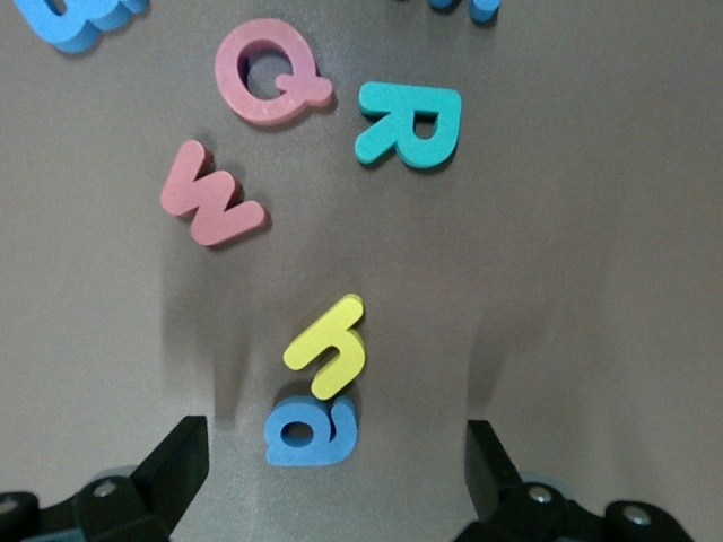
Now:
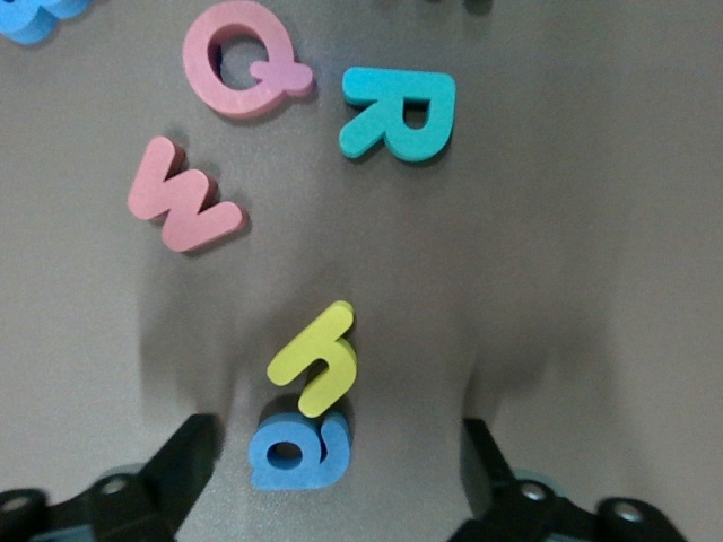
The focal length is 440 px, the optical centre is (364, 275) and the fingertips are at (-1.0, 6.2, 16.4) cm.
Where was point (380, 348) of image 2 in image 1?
[387, 338]
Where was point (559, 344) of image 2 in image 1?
[552, 339]
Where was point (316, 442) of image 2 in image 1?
[327, 423]
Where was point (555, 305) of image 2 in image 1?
[548, 302]
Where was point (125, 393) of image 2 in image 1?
[151, 374]
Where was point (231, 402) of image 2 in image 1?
[248, 385]
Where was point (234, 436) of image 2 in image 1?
[250, 416]
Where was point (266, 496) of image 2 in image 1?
[278, 472]
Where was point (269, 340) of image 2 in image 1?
[285, 328]
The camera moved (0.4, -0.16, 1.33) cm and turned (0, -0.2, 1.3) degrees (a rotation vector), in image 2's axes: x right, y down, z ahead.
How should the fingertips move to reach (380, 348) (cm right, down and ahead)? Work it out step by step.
Match in image 1: (387, 338)
Lens distortion: small
With the camera's turn undone = (387, 338) rotated by (0, 0.2, -1.3) degrees = (390, 337)
Disparity in y = 337 - 348 = -11 px
Pixels from centre = 337 - 275 = 62 px
Depth = (focal length * move down - pixels from centre * move ahead) / disparity = (440 * (-0.16) - 62 * 1.33) / (-11) = (-70.4 - 82.46) / (-11) = -152.86 / (-11) = 13.9 cm
Right of the camera = (x - centre x) * depth / focal length = (380 - 364) * 13.9 / 440 = 0.5 cm
Down from the camera = (y - centre y) * depth / focal length = (348 - 275) * 13.9 / 440 = 2.3 cm
From the fingertips = (right, down, depth) - fingertips = (0.5, 2.3, 13.9) - (-1.0, 6.2, 16.4) = (1.5, -3.9, -2.5) cm
Between the fingers? no
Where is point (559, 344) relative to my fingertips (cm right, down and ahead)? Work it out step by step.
Match in image 1: (552, 339)
Lens distortion: small
With the camera's turn undone = (552, 339) rotated by (0, 0.2, -1.3) degrees = (555, 335)
Disparity in y = 335 - 344 = -9 px, too small to triangulate
Depth: about 14.6 cm
Right of the camera = (x - centre x) * depth / focal length = (559 - 364) * 14.6 / 440 = 6.5 cm
Down from the camera = (y - centre y) * depth / focal length = (344 - 275) * 14.6 / 440 = 2.3 cm
From the fingertips = (right, down, depth) - fingertips = (6.5, 2.3, 14.6) - (-1.0, 6.2, 16.4) = (7.5, -3.9, -1.8) cm
Between the fingers? no
